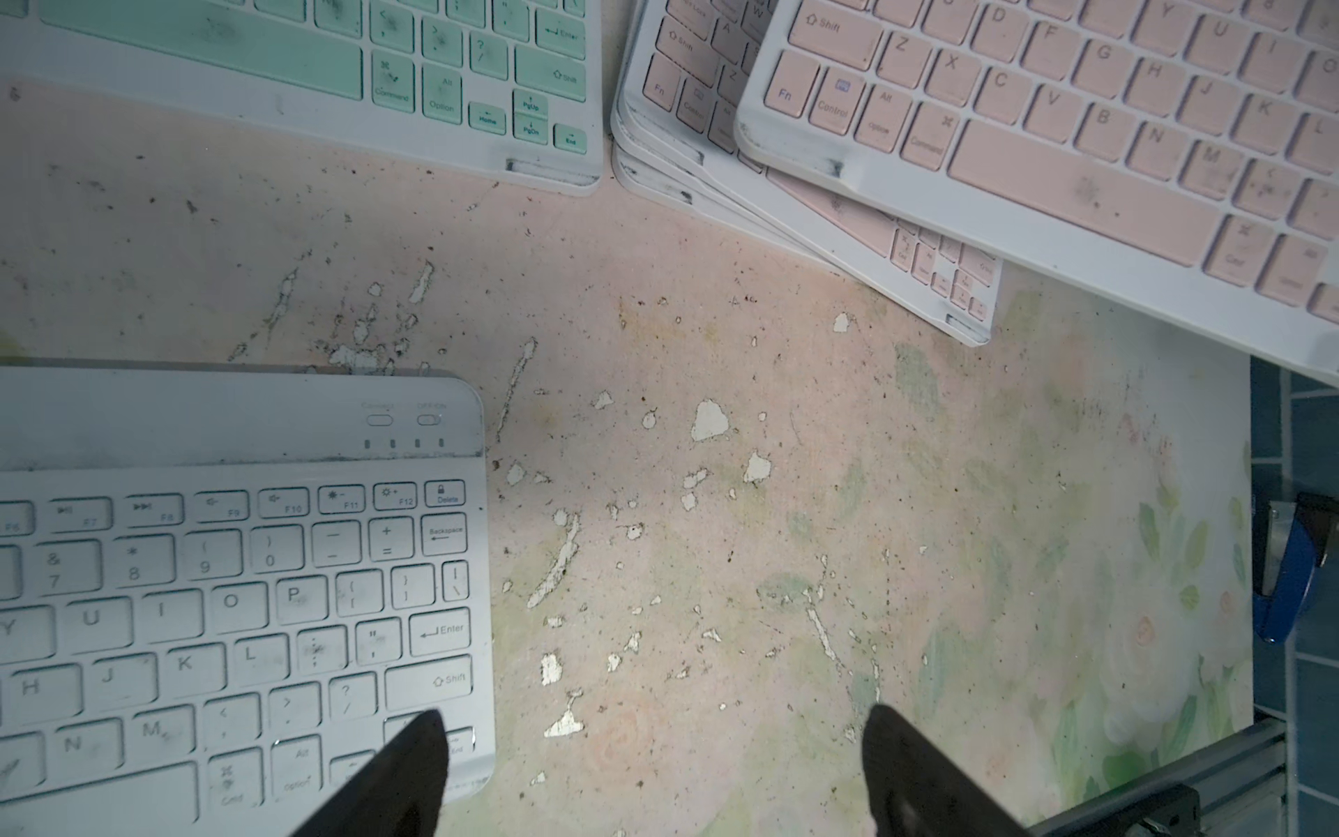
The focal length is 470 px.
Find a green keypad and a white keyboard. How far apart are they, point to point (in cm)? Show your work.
Green keypad: pixel (392, 68), depth: about 17.3 cm
White keyboard: pixel (1113, 141), depth: about 16.3 cm
Difference in the image plane: about 25.8 cm
Depth difference = 17.3 - 16.3 = 1.0 cm
Total distance = sqrt(difference in the image plane^2 + depth difference^2) = sqrt(25.8^2 + 1.0^2) = 25.8 cm
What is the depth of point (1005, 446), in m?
0.309
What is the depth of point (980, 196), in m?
0.168
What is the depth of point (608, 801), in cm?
20.3
